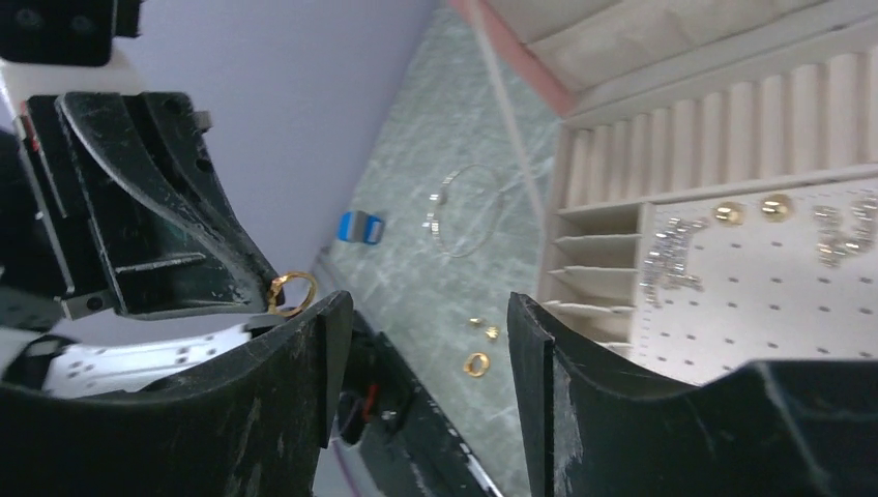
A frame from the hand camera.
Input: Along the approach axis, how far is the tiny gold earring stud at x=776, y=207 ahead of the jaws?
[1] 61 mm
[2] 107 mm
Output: [1]
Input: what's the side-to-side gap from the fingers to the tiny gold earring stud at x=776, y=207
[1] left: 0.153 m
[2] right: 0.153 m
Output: [2]
